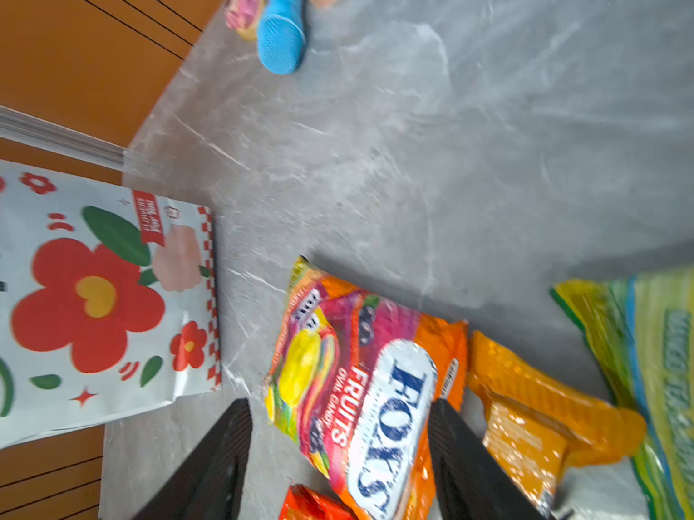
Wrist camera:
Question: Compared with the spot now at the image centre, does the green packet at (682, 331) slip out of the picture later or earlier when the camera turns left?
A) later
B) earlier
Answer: B)

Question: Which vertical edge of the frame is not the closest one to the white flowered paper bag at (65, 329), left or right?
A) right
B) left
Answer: A)

